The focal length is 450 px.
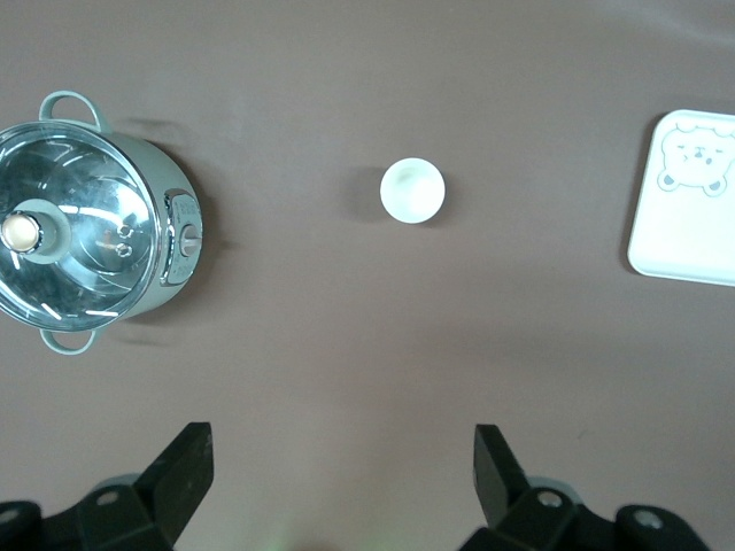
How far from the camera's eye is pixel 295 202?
625 millimetres

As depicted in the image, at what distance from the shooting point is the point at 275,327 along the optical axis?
2.148ft

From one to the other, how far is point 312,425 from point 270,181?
1.202 feet

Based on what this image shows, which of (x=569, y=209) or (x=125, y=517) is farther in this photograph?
(x=569, y=209)

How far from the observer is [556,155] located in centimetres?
60.2

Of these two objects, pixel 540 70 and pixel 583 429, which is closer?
pixel 540 70

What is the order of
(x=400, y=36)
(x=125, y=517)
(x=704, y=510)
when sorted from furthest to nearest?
(x=704, y=510), (x=400, y=36), (x=125, y=517)

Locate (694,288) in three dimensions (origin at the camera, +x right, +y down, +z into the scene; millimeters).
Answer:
(457, 12, 624)

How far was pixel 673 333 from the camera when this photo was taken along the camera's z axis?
2.083 ft

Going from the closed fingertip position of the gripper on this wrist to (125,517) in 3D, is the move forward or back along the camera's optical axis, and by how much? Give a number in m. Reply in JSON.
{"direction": "back", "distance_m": 0.062}

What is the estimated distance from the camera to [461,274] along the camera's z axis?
2.075 ft

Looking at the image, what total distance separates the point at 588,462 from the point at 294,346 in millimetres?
478

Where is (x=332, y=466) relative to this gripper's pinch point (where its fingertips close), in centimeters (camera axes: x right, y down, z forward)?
(-5.0, 22.6, 52.3)

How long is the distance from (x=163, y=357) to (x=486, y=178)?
540 mm

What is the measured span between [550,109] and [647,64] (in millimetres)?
134

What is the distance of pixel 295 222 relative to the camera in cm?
62.9

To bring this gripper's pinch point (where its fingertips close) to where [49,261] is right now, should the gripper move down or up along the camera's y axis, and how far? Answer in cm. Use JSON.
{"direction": "up", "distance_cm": 8.3}

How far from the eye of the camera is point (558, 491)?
0.12 meters

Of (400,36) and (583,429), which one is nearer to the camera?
(400,36)

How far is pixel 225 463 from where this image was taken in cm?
69.2

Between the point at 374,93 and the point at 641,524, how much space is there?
1.935ft

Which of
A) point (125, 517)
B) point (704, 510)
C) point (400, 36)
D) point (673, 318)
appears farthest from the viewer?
point (704, 510)

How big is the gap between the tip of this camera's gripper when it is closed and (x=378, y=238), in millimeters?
481

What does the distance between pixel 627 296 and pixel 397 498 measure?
0.46 meters

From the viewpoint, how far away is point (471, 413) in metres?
0.67

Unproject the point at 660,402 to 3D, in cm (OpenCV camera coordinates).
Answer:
(42.8, 18.0, 65.2)

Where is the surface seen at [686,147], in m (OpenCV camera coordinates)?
(0.422, -0.178, 0.591)
